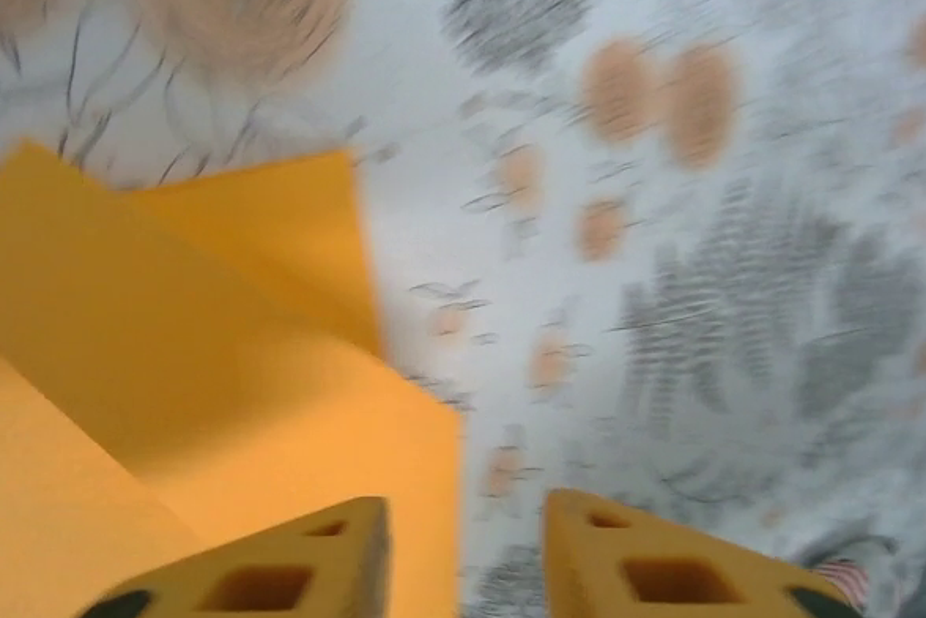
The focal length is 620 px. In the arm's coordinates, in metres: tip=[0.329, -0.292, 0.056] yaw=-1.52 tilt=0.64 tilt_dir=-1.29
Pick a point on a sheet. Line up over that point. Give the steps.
Sheet: at (657, 142)
Spot straight below the gripper: (310, 385)
Error right in the picture ≈ 0.118 m
Error up in the picture ≈ 0.046 m
Picture right, in the arm's axes = (cos(yaw), sin(yaw)) = (cos(-1.52), sin(-1.52)) = (0.051, -0.999)
Picture up, in the arm's axes = (-sin(yaw), cos(yaw)) = (0.999, 0.051)
Move = error right · picture right + error up · picture up = 0.118 · (0.051, -0.999) + 0.046 · (0.999, 0.051) = (0.052, -0.116) m
Goal = tip + move = (0.329, -0.292) + (0.052, -0.116) = (0.381, -0.408) m
Distance to move = √(0.052² + (-0.116)²) = 0.127 m
Lined up before moving (within 0.02 m)? 0.127 ≥ 0.02, so no
